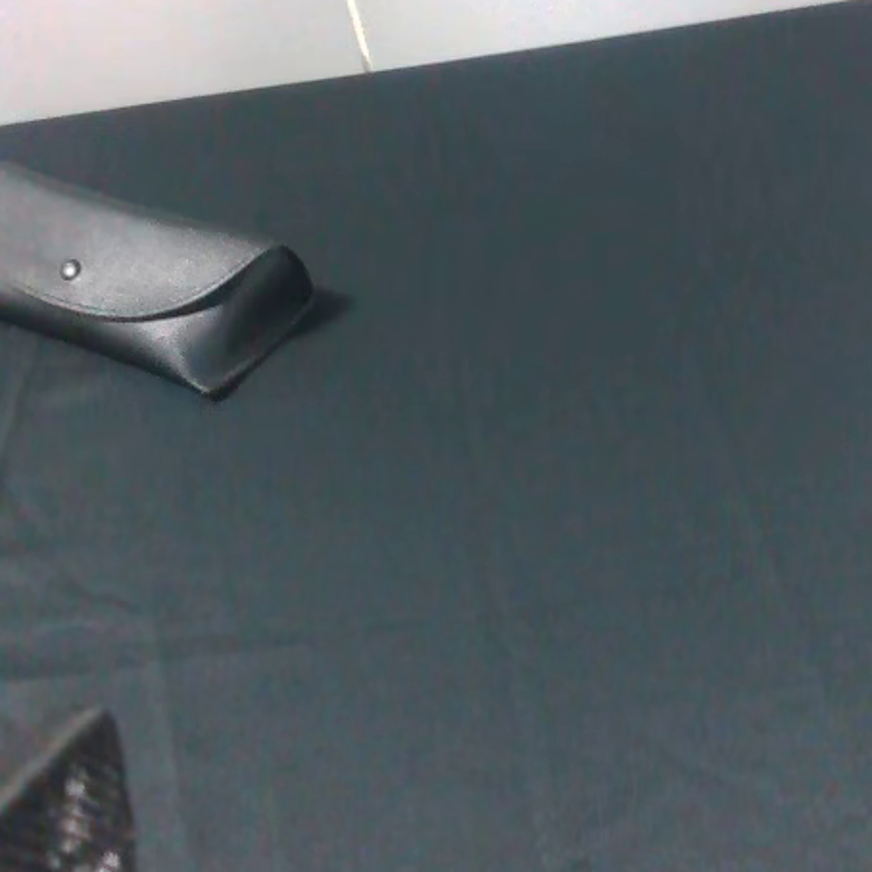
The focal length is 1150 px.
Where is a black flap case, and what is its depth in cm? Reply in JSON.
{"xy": [127, 275], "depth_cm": 48.5}
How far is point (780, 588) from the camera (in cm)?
39.8
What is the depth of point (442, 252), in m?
0.538
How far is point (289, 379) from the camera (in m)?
0.494
